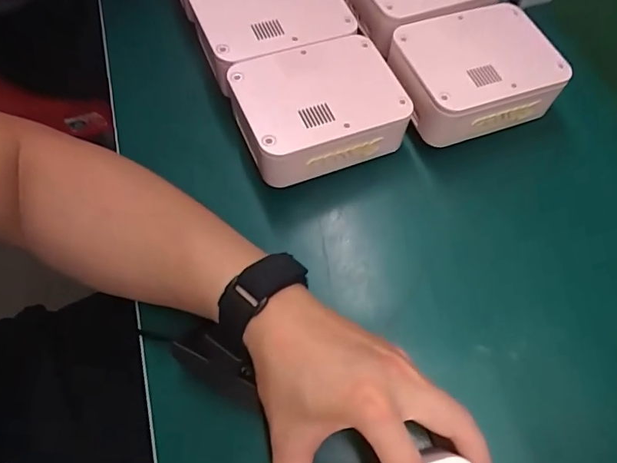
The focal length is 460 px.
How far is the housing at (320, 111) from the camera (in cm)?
37.3
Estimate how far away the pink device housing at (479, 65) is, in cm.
38.4
